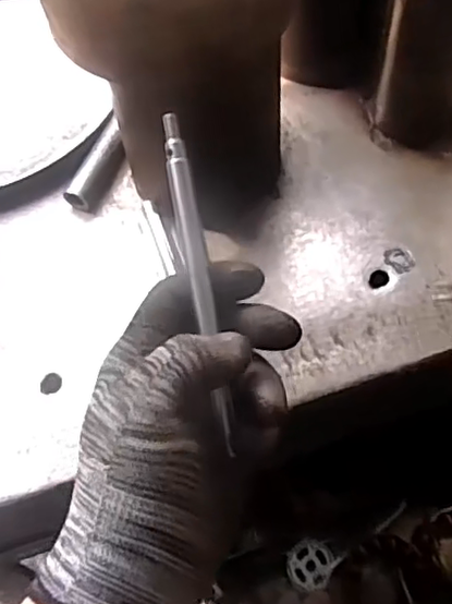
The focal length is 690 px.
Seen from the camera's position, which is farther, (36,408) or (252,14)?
(36,408)

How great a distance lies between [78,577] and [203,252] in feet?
0.478

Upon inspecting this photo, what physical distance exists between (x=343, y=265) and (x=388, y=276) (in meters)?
0.031

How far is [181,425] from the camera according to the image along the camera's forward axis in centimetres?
29.0

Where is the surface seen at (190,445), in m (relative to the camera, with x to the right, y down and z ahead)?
(-0.015, 0.058, 0.291)

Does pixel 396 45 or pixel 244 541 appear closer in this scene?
pixel 396 45

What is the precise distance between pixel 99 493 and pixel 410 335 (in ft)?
0.789

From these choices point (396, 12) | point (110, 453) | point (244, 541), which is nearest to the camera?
point (110, 453)

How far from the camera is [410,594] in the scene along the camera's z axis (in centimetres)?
76.2

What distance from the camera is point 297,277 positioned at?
47.0cm

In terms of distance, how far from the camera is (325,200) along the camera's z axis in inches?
19.50

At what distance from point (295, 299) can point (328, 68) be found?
20.5cm

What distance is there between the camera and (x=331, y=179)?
0.503 m

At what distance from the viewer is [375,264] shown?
47.3 centimetres

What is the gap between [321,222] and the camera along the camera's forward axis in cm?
48.7

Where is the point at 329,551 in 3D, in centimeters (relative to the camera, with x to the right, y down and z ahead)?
(11.4, 27.2, 80.6)

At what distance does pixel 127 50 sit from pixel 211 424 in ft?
0.619

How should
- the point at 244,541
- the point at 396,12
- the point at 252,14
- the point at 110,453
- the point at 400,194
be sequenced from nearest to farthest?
the point at 110,453
the point at 252,14
the point at 396,12
the point at 400,194
the point at 244,541

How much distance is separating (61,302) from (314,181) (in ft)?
0.662

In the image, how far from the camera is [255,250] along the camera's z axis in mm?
479

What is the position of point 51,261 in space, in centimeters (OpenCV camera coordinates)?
(-12.5, -3.0, 49.0)

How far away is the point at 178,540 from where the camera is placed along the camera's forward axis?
28.9cm
